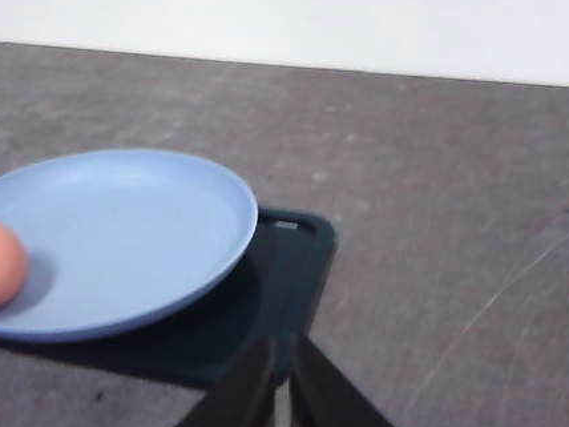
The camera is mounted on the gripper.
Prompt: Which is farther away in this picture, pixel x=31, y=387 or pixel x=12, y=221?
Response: pixel x=12, y=221

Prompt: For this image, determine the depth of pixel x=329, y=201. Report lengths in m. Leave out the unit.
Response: 0.456

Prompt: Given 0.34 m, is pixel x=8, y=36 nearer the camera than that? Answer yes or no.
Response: No

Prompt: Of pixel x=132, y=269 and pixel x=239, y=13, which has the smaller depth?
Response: pixel x=132, y=269

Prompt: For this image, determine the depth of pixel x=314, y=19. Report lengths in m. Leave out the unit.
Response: 0.703

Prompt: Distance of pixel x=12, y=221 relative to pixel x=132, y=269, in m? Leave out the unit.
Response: 0.099

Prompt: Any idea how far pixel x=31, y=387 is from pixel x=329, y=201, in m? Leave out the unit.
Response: 0.244

